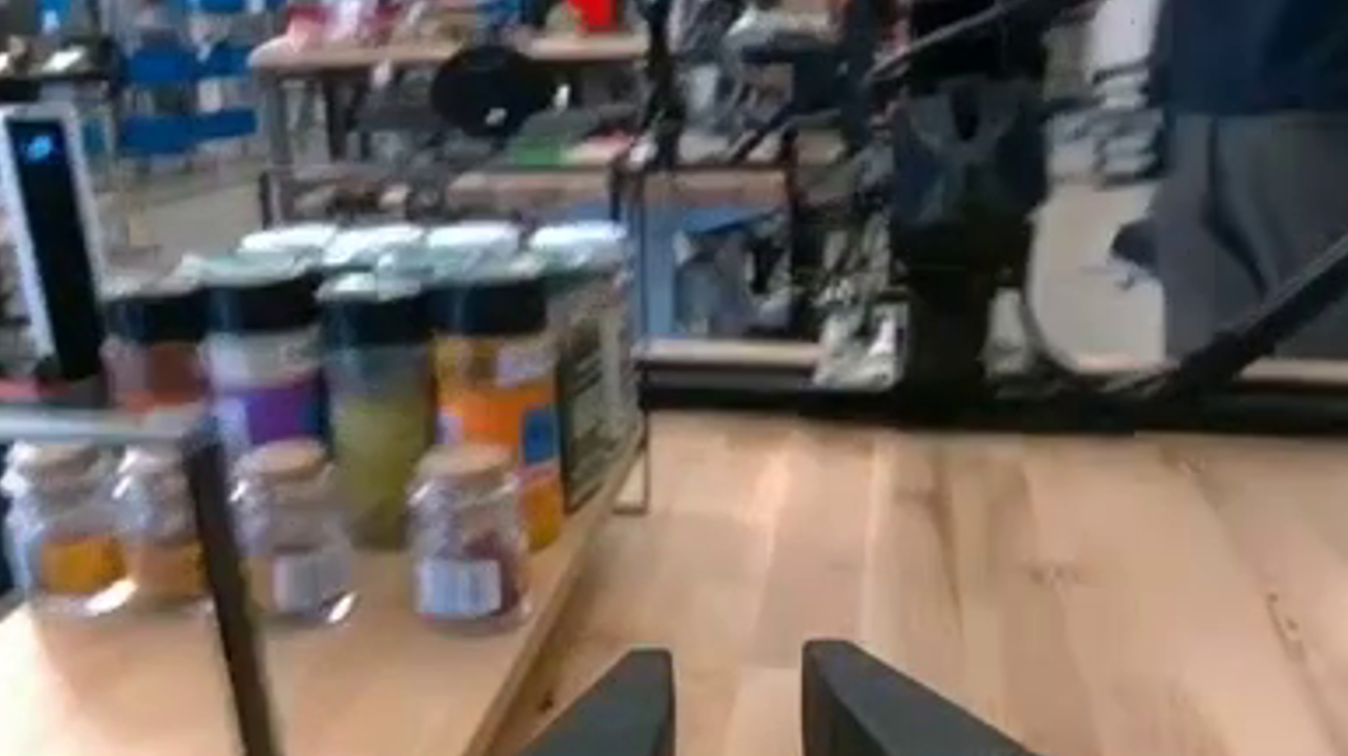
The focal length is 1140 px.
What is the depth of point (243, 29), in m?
5.063
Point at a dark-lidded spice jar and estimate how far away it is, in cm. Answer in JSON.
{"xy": [376, 351], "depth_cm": 43.2}
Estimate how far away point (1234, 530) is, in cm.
56.5
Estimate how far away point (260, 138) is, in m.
5.257
